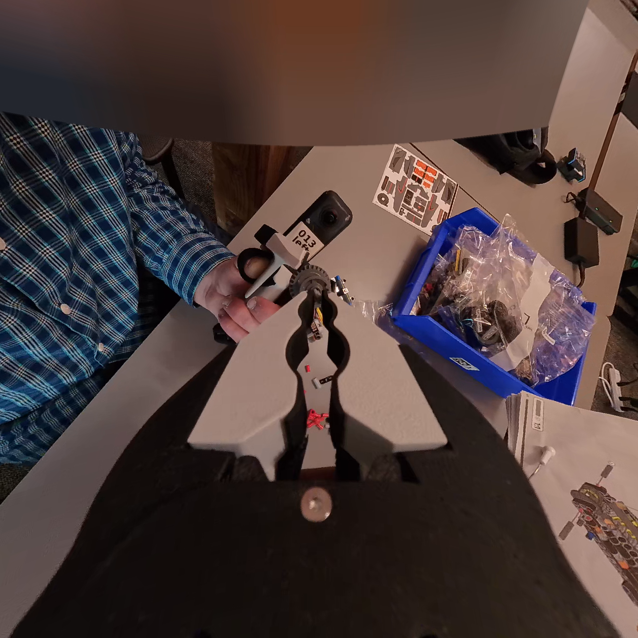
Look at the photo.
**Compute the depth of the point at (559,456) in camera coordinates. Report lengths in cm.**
approx. 27.2cm

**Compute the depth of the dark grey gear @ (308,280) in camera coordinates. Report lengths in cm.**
approx. 16.9cm

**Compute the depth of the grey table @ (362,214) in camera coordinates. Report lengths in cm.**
approx. 48.0cm

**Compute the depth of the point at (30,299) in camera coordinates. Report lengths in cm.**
approx. 23.1cm

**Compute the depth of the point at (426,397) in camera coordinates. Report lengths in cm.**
approx. 7.6cm

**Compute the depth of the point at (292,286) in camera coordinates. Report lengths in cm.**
approx. 18.0cm

